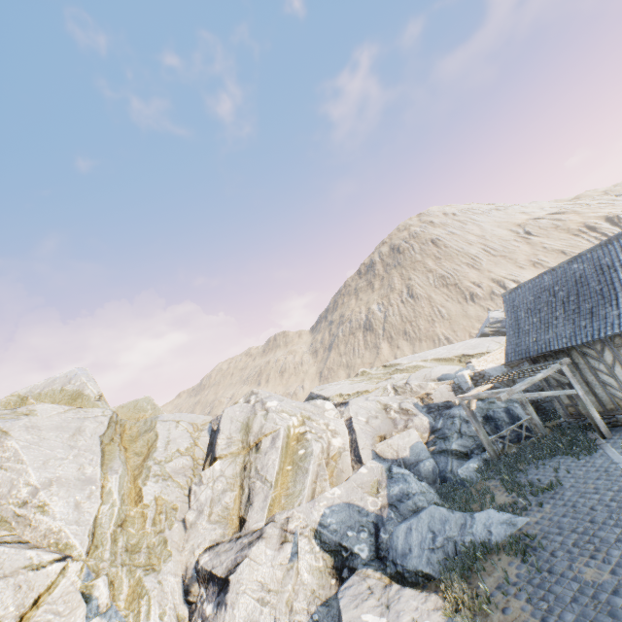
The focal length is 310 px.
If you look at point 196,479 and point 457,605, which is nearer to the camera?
point 457,605

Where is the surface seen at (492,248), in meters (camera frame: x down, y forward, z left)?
(-15.17, 75.25, -43.86)

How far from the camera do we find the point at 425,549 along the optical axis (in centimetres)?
922

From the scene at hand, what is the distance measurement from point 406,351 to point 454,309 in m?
13.6

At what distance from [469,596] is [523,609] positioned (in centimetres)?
116

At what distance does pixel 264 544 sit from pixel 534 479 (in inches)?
380

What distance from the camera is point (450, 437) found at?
15.6 meters

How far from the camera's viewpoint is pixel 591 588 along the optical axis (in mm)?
6273

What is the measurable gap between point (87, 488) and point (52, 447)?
250 cm

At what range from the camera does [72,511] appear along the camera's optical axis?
428 inches

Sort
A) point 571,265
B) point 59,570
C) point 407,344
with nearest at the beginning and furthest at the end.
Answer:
point 59,570, point 571,265, point 407,344

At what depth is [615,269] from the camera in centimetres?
1159

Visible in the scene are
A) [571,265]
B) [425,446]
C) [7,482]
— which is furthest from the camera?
[425,446]

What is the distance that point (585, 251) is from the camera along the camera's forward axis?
42.3 ft

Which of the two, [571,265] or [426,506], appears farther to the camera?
[571,265]

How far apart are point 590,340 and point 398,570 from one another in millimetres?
10335

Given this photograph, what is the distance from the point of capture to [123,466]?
1409 cm

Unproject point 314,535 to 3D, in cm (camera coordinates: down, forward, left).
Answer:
(786, 1086, -12)

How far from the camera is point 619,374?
11.4 m

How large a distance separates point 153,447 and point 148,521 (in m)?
4.11

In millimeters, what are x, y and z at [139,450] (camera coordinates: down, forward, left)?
(7098, 15828, 8730)

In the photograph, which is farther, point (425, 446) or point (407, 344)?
point (407, 344)

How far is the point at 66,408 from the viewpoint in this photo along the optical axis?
1491 cm
